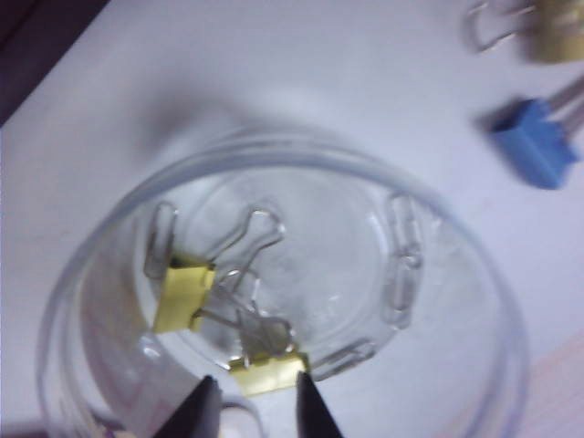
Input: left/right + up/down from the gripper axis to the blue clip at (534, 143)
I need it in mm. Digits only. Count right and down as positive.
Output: (80, -38)
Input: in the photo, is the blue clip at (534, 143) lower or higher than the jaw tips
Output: higher
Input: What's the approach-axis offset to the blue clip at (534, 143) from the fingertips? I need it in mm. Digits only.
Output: 59
